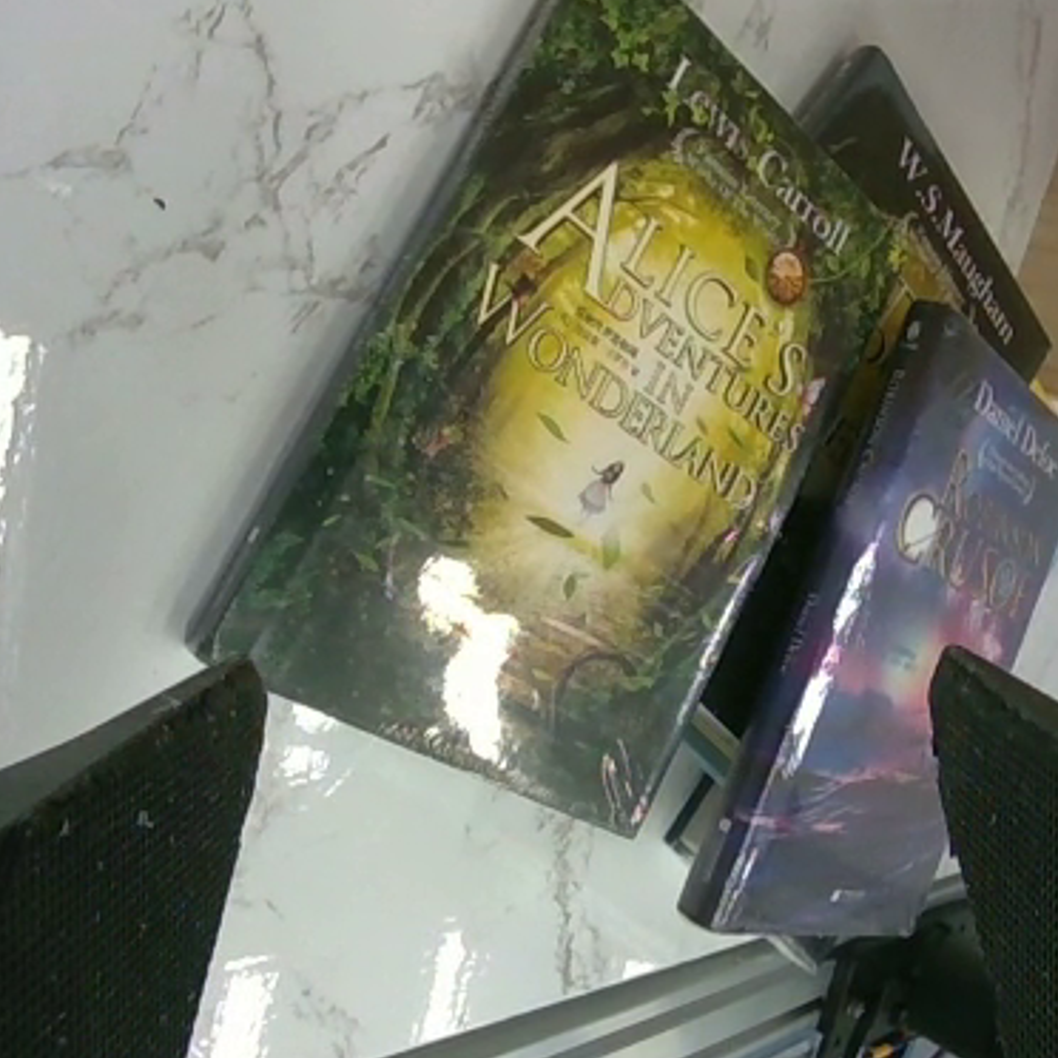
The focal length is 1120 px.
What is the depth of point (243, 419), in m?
0.267
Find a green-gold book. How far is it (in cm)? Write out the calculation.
Position in the image: (501, 558)
Opposite edges: (407, 744), (761, 89)
Span in the image = √((761 - 407)² + (744 - 89)²) = 745 px
True span ≈ 21.4 cm
Depth = focal length · true span / span in the image = 1120 · 21.4 / 745 = 32.2 cm
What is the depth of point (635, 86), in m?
0.304
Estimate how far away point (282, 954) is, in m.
0.321
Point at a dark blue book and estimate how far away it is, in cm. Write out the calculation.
Position in the image: (962, 482)
Opposite edges: (788, 935), (1010, 368)
Span in the image = √((1010 - 788)² + (935 - 368)²) = 609 px
True span ≈ 21.6 cm
Depth = focal length · true span / span in the image = 1120 · 21.6 / 609 = 39.7 cm
